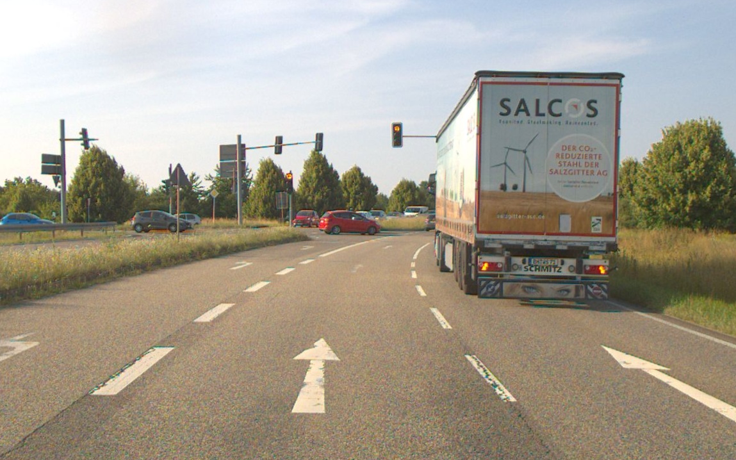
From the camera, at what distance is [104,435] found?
23.7 ft

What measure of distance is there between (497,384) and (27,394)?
4243 mm

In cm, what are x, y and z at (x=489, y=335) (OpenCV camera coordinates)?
(161, 134, 1389)

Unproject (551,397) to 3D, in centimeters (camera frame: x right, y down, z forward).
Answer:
(160, 140, 916)

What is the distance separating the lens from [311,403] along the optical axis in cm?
853

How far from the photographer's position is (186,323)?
1449cm

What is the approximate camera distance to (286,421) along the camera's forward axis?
25.6 feet

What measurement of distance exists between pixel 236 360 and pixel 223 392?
6.17 ft

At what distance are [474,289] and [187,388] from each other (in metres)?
12.5

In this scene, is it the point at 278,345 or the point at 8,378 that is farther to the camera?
the point at 278,345

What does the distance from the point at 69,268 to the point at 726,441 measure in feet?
53.4

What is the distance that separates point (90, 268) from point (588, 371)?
14.6 meters

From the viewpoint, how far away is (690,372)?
35.9ft

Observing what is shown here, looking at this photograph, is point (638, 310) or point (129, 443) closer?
point (129, 443)

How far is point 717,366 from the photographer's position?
451 inches

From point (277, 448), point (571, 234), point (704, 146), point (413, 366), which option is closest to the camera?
point (277, 448)

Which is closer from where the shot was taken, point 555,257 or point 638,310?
point 638,310

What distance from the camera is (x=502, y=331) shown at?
1437cm

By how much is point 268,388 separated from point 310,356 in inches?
81.3

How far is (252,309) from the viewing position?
54.9ft

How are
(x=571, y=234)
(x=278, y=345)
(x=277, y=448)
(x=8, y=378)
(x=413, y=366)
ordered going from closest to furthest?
(x=277, y=448)
(x=8, y=378)
(x=413, y=366)
(x=278, y=345)
(x=571, y=234)

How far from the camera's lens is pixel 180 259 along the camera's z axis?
31.4m

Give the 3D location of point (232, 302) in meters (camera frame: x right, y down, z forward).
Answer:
(-2.37, 1.21, 17.99)
